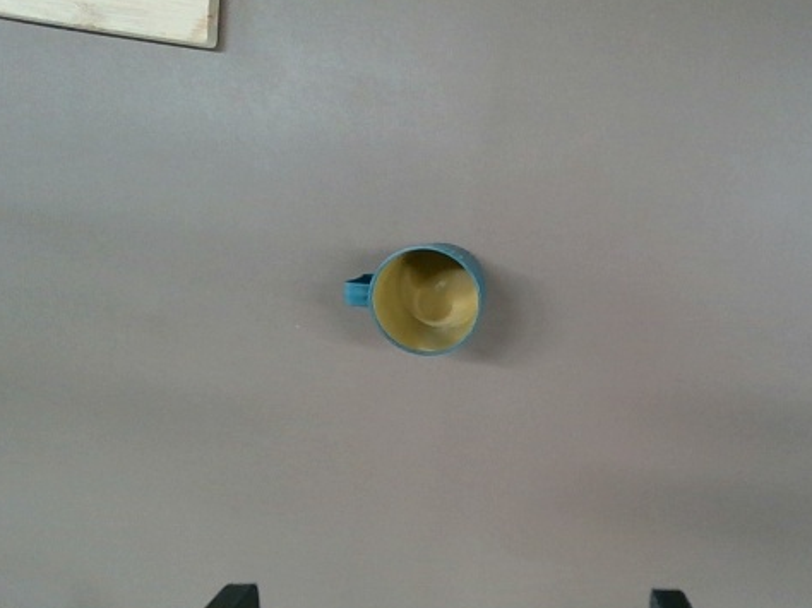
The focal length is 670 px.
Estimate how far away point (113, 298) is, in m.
0.596
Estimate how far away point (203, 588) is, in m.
0.661
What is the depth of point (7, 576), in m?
0.668
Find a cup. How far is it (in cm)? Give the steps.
Location: (425, 292)
Opposite edges: (379, 328), (480, 267)
Size in the image = sqrt((480 - 379)^2 + (328 - 267)^2) = 118 px
True size ≈ 9.7 cm
Depth = focal length * true size / size in the image = 670 * 9.7 / 118 = 55.1 cm
